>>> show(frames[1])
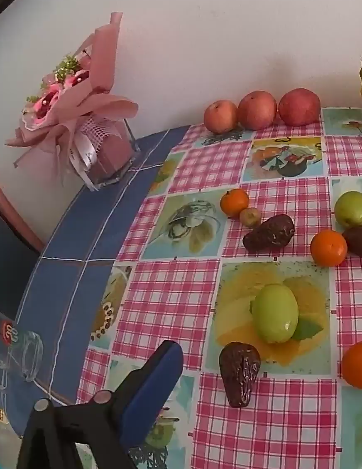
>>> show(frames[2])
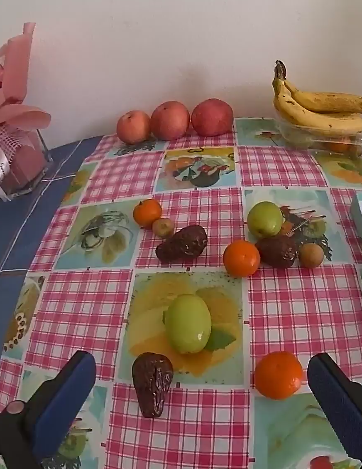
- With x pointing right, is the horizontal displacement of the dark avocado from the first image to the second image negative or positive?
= negative
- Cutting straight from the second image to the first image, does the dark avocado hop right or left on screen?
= right
